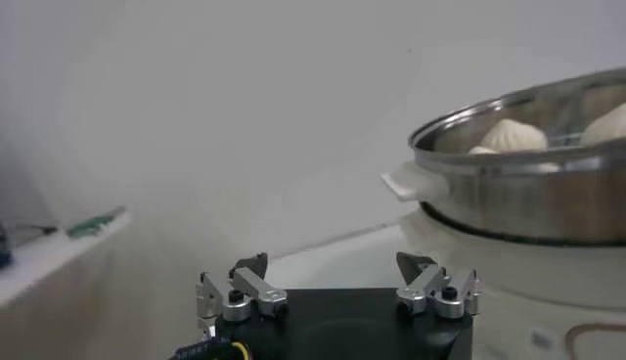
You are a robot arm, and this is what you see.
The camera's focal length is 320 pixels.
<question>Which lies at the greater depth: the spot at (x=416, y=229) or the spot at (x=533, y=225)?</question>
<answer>spot at (x=416, y=229)</answer>
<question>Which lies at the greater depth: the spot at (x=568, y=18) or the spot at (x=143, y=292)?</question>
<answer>spot at (x=143, y=292)</answer>
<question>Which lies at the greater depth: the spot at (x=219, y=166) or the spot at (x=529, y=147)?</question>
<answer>spot at (x=219, y=166)</answer>
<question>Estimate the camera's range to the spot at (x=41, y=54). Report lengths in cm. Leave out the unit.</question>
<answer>58.3</answer>
